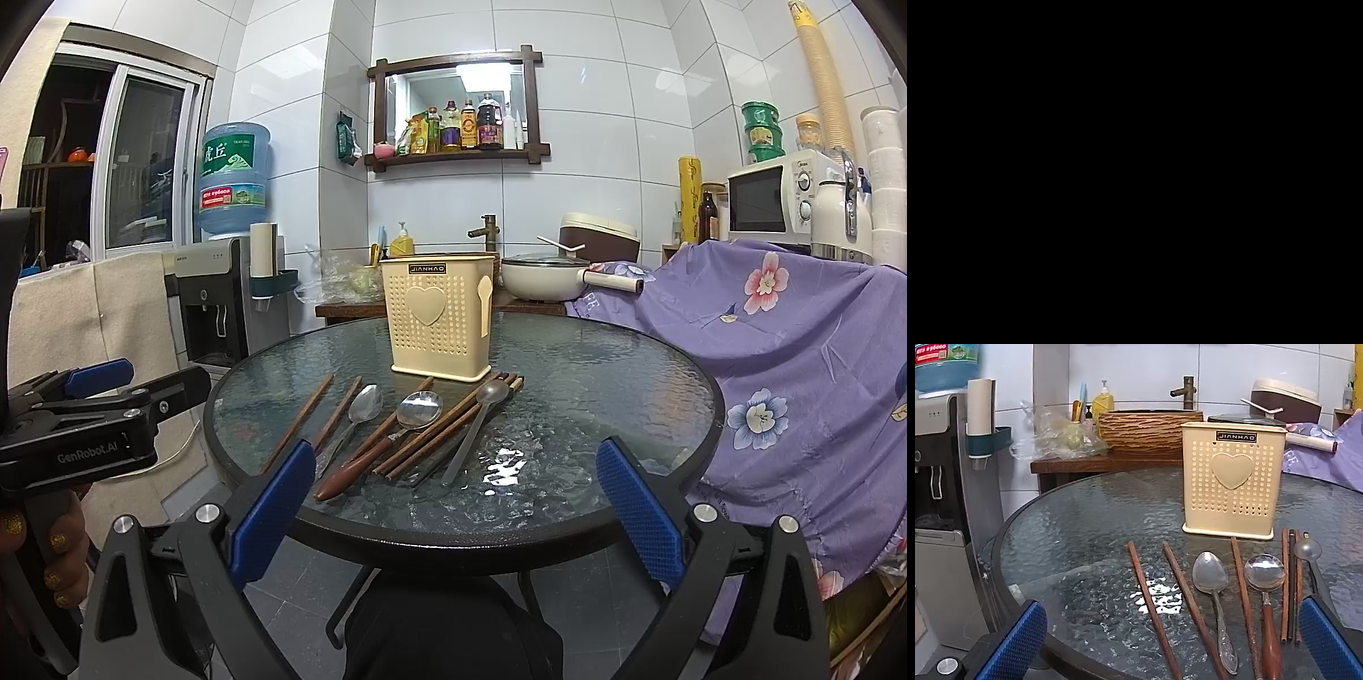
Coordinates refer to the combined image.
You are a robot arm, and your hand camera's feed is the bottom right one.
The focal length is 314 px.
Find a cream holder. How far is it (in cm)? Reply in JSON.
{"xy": [1232, 485], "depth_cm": 42.1}
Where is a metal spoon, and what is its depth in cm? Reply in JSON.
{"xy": [1211, 579], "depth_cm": 31.6}
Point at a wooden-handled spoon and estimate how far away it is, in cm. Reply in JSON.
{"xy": [1265, 572], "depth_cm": 31.7}
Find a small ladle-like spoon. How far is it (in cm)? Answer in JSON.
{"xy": [1306, 548], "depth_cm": 36.7}
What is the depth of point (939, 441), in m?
0.706
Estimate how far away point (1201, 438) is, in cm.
40.8
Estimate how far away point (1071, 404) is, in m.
1.336
